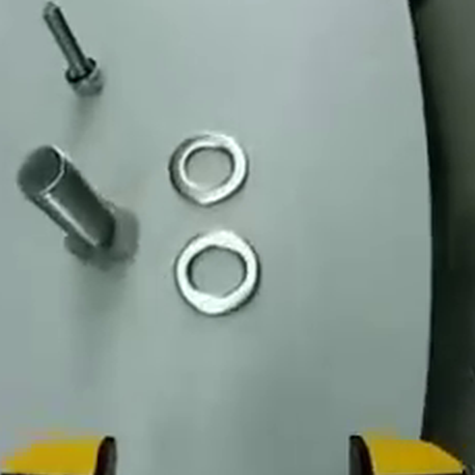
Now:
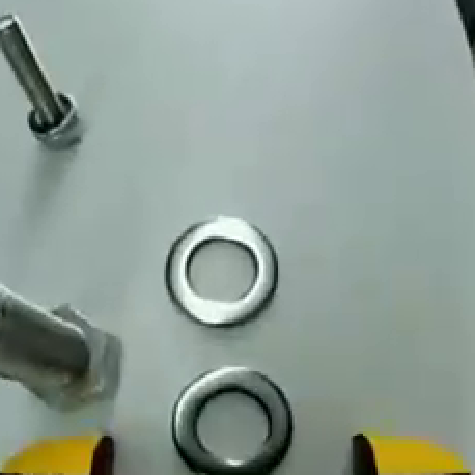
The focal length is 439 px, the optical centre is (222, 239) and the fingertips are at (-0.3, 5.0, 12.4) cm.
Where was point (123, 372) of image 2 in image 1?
[139, 236]
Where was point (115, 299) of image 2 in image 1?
[133, 190]
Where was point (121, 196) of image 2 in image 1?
[136, 123]
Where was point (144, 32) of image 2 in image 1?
[146, 6]
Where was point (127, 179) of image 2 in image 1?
[140, 112]
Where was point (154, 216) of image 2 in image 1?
[163, 135]
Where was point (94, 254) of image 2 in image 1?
[118, 163]
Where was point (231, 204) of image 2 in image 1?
[216, 123]
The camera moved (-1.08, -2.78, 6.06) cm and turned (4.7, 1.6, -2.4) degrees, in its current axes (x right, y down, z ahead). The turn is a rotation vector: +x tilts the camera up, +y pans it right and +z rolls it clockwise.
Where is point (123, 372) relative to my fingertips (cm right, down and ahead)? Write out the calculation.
Same point in image 1: (139, 236)
Lens distortion: small
Without the rotation = (139, 236) rotated by (-4.7, -1.6, 2.4) degrees = (125, 268)
Shift in y = 268 − 372 = -104 px
Pixels from centre = 268 − 239 = 29 px
Depth = (focal length × move down − pixels from centre × move ahead) ÷ shift = (439 × (-2.78) − 29 × 6.06) ÷ (-104) = (-1220.42 − 175.74) ÷ (-104) = -1396.16 ÷ (-104) = 13.4 cm
Right of the camera ≈ -3.2 cm
Down from the camera ≈ 4.3 cm
From the fingertips = (right, down, depth) − fingertips = (-3.2, 4.3, 13.4) − (-0.3, 5.0, 12.4) = (-2.9, -0.7, 1.0) cm
Between the fingers? maybe
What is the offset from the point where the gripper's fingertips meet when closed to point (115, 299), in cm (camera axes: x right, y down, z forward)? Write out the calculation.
Same point in image 1: (133, 190)
Lens distortion: small
Without the rotation = (133, 190) rotated by (-4.7, -1.6, 2.4) degrees = (122, 222)
Shift in y = 222 − 299 = -77 px
Pixels from centre = 222 − 239 = -17 px
Depth = (focal length × move down − pixels from centre × move ahead) ÷ shift = (439 × (-2.78) − (-17) × 6.06) ÷ (-77) = (-1220.42 − (-103.02)) ÷ (-77) = -1117.4 ÷ (-77) = 14.5 cm
Right of the camera = (x − centre x) × depth ÷ focal length = (115 − 222) × 14.5 ÷ 439 = -3.5 cm
Down from the camera = (y − centre y) × depth ÷ focal length = (299 − 239) × 14.5 ÷ 439 = 2.0 cm
From the fingertips = (right, down, depth) − fingertips = (-3.5, 2.0, 14.5) − (-0.3, 5.0, 12.4) = (-3.2, -3.0, 2.1) cm
Between the fingers? no
